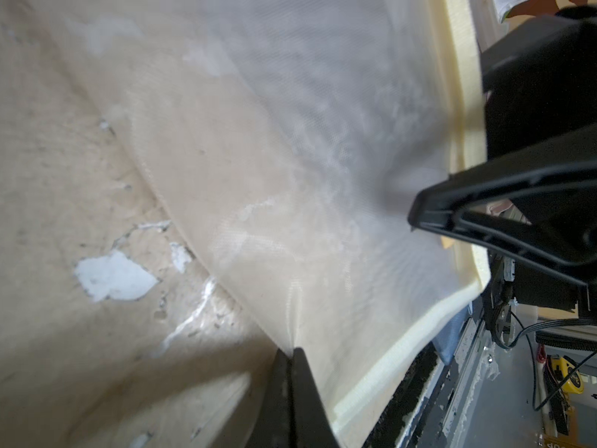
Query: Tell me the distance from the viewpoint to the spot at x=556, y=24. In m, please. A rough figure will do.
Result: 0.10 m, roughly.
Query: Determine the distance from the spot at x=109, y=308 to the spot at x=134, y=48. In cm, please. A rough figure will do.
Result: Best guess: 6 cm.
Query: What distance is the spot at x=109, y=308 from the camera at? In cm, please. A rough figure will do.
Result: Estimated at 6 cm.
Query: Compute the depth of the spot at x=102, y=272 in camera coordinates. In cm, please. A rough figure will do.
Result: I'd estimate 6 cm.
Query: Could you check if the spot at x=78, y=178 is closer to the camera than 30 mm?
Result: no
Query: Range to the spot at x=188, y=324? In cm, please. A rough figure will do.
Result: Roughly 7 cm.
